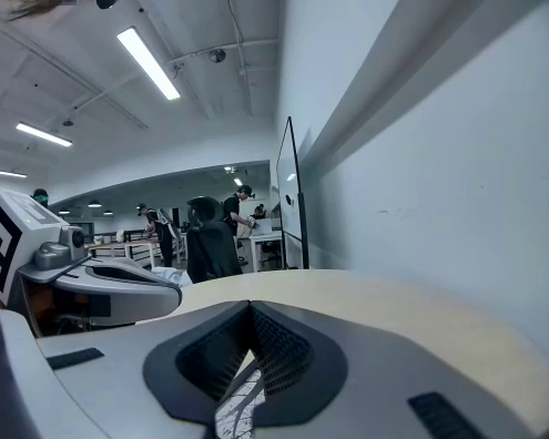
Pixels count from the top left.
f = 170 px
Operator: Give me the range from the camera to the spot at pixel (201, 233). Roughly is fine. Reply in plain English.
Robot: It's about 3 ft away.
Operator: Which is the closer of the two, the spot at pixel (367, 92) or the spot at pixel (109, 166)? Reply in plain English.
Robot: The nearer one is the spot at pixel (367, 92).
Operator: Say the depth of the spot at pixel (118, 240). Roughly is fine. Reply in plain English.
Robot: Somewhere near 10 ft.
